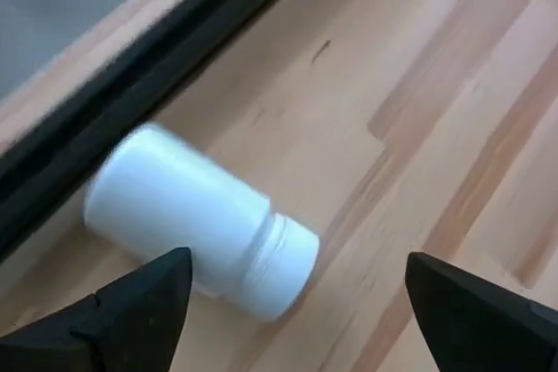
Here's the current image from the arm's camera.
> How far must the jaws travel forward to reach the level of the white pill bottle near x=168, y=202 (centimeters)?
0.8 centimeters
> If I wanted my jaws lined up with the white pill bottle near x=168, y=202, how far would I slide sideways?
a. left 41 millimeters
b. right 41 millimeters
a
